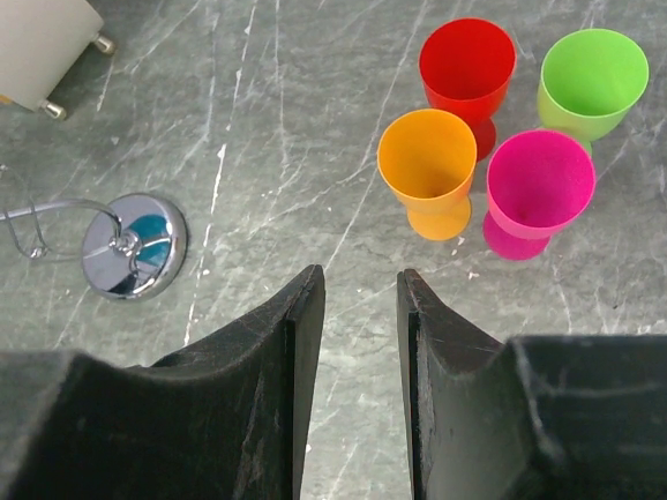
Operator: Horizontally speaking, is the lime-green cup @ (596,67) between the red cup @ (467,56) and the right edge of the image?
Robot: Yes
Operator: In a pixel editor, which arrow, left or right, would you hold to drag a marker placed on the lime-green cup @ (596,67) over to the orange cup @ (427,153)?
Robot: Left
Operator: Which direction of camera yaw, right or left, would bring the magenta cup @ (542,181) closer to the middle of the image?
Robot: Right
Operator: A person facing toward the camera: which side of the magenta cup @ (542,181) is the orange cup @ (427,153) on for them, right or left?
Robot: Right
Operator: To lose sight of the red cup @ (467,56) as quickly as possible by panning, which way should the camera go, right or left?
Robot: Left
